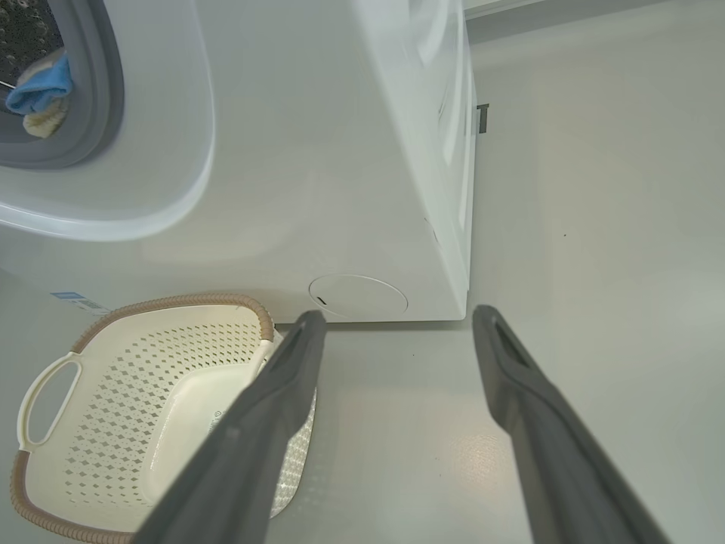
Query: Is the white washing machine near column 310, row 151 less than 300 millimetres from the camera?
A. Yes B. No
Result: A
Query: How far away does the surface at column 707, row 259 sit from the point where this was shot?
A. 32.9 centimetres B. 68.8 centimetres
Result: A
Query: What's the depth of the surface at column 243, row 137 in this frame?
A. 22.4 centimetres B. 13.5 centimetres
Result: A
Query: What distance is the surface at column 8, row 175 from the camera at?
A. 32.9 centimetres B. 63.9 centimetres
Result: A
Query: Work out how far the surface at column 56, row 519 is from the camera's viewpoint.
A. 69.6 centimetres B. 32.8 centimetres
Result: B
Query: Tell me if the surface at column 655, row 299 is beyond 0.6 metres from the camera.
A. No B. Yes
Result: A
